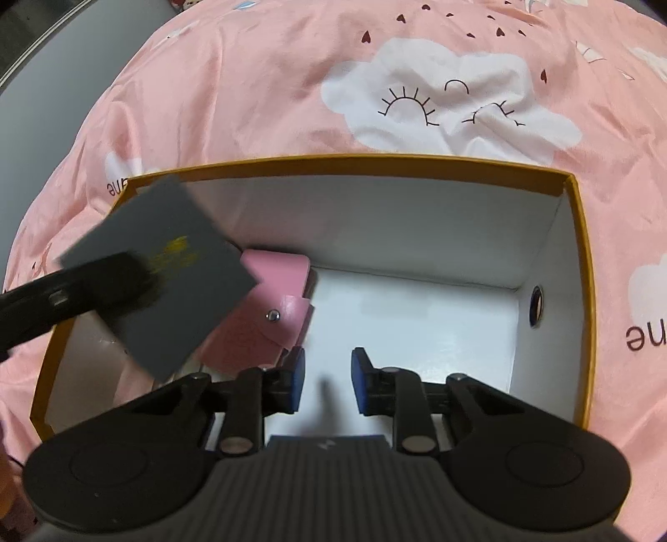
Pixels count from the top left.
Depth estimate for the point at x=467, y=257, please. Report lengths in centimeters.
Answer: Its depth is about 17.1 centimetres.
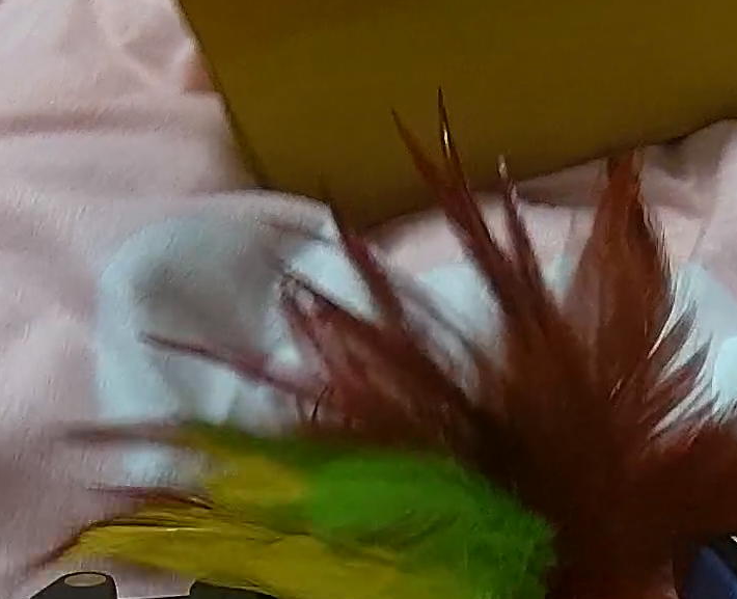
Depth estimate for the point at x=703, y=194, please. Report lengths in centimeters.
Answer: Its depth is about 22.6 centimetres.
